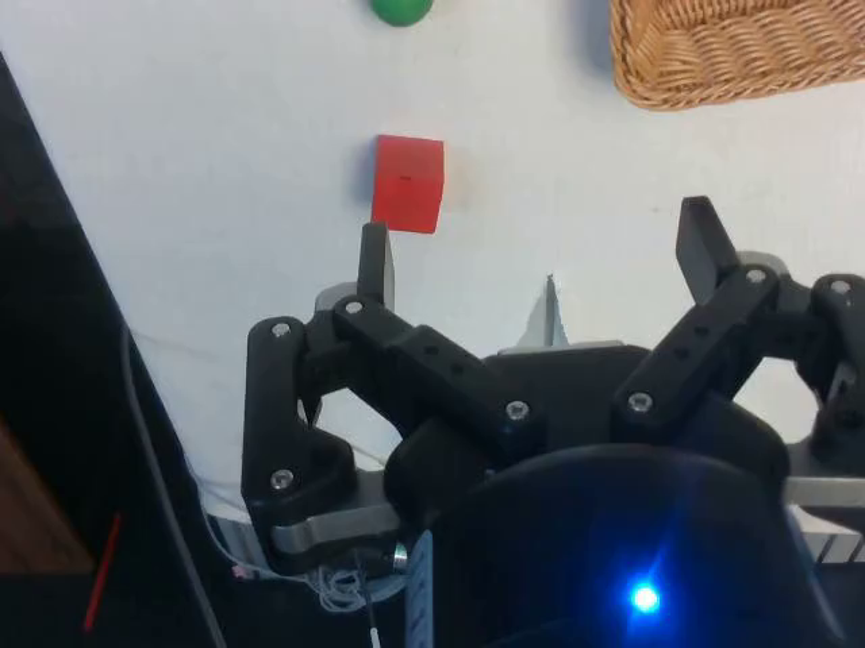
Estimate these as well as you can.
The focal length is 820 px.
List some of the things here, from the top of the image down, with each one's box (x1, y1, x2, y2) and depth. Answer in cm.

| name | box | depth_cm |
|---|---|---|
| wicker basket | [611, 0, 865, 109] | 52.4 |
| red cube | [372, 135, 445, 234] | 57.5 |

